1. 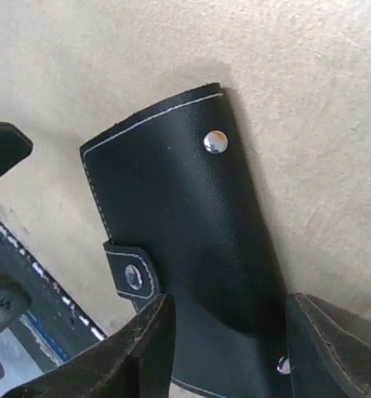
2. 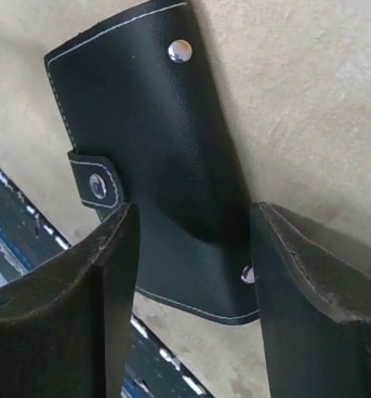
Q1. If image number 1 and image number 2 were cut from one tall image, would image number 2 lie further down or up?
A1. Down.

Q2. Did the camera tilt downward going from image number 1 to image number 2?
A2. Yes.

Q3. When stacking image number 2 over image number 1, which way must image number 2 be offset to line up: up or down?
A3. Down.

